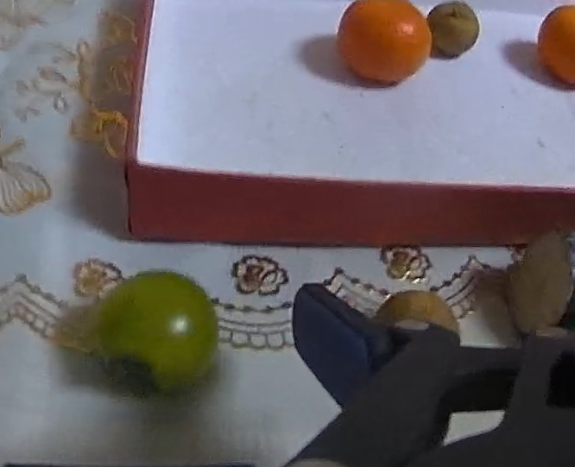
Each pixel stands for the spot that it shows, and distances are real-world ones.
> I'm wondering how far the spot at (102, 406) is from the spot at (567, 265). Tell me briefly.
It comes to 14.9 cm.
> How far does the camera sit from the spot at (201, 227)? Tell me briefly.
21.4 cm.
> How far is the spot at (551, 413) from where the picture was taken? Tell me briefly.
That's 7.7 cm.
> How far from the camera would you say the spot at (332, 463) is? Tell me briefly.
7.1 cm.
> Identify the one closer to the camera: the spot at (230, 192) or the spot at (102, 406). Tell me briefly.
Closer: the spot at (102, 406)
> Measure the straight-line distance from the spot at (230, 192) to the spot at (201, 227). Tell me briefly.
My estimate is 2.0 cm.
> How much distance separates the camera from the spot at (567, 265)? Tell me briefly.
19.6 cm, roughly.
